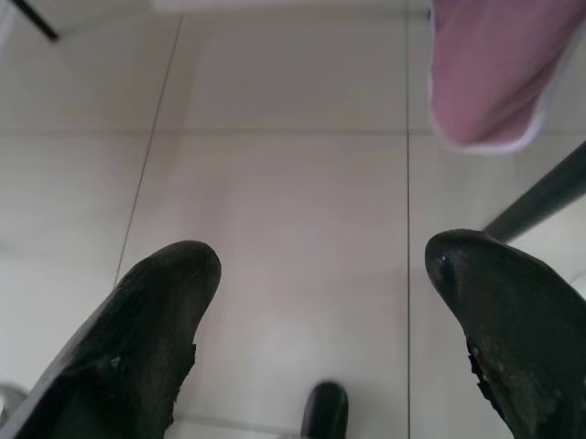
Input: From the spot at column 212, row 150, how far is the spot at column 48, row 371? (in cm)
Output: 83.4 cm.
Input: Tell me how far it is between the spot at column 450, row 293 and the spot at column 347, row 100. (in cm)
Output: 82.6 cm.
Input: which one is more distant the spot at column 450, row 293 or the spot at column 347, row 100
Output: The spot at column 347, row 100.
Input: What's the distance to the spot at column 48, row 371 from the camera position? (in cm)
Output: 6.0 cm.
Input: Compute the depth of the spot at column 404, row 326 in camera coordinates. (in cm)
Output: 64.5 cm.
